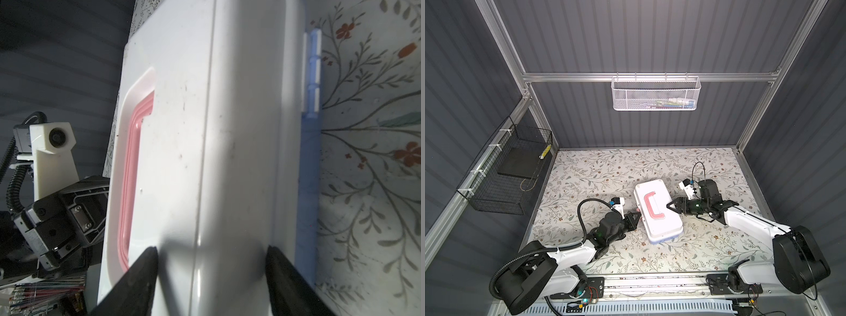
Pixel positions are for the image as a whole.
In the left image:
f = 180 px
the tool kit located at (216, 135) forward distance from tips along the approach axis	0.01 metres.
